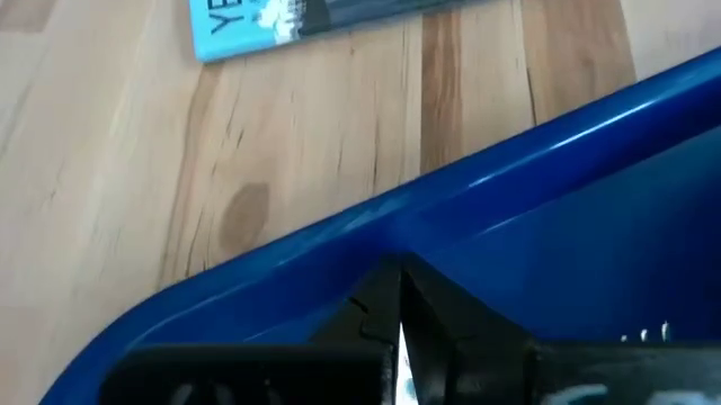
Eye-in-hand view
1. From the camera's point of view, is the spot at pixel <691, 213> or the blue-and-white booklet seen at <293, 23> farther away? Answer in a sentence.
Between the blue-and-white booklet seen at <293, 23> and the spot at pixel <691, 213>, the greater distance from the camera belongs to the blue-and-white booklet seen at <293, 23>.
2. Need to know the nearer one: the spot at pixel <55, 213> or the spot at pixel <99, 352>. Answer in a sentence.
The spot at pixel <55, 213> and the spot at pixel <99, 352> differ in depth, and the closer of them is the spot at pixel <99, 352>.
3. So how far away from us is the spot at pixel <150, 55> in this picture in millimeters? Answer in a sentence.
The camera sees the spot at pixel <150, 55> at a depth of 167 mm.
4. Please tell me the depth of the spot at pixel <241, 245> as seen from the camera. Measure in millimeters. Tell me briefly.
The depth of the spot at pixel <241, 245> is 135 mm.
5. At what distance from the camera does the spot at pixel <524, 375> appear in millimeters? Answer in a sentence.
The spot at pixel <524, 375> lies at roughly 38 mm from the camera.
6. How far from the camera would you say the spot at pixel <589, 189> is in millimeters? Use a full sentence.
The distance between the camera and the spot at pixel <589, 189> comes out to 132 mm.
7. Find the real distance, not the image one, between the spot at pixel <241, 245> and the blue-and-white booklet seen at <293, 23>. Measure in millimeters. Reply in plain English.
Straight-line distance, the spot at pixel <241, 245> to the blue-and-white booklet seen at <293, 23>: 101 mm.
